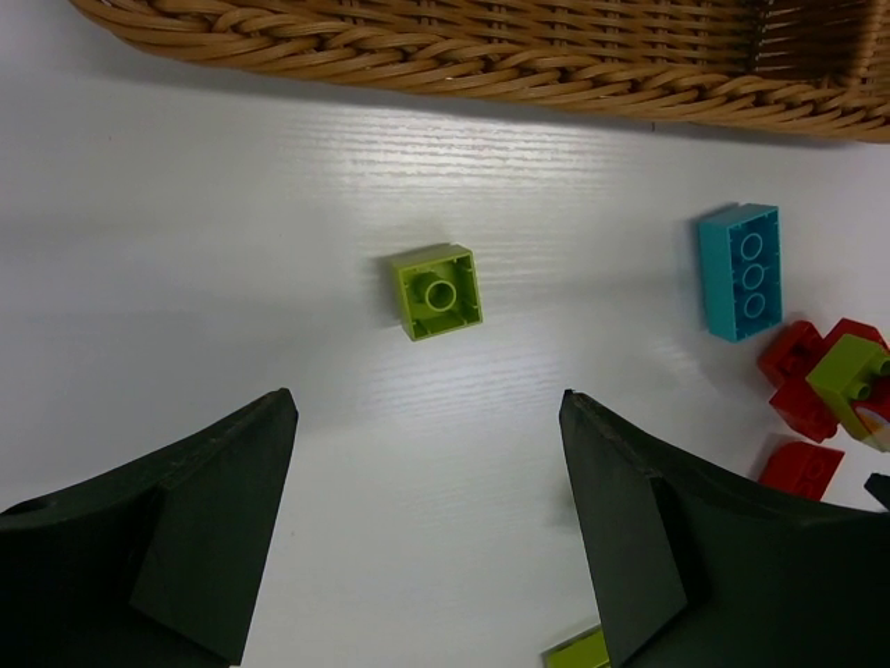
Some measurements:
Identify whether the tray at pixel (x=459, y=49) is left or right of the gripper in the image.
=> Confirmed: right.
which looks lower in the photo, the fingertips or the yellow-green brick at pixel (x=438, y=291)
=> The fingertips are lower in the photo.
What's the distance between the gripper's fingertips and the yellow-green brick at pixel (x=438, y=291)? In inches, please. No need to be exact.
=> I estimate 3 in.
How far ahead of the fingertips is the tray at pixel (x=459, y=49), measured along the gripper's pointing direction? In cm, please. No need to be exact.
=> Close to 8 cm.
